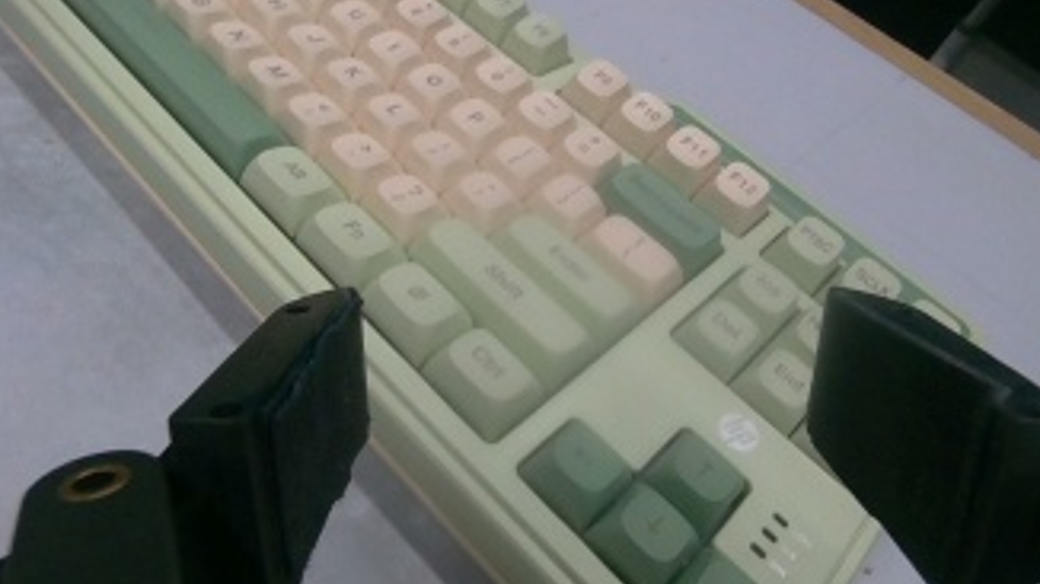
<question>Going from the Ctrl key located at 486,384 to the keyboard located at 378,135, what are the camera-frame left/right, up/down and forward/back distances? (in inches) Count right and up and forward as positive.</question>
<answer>[-1.3, 2.5, 1.7]</answer>
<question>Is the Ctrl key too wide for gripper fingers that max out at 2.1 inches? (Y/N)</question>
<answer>N</answer>
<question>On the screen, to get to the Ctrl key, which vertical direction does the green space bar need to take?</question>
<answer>down</answer>
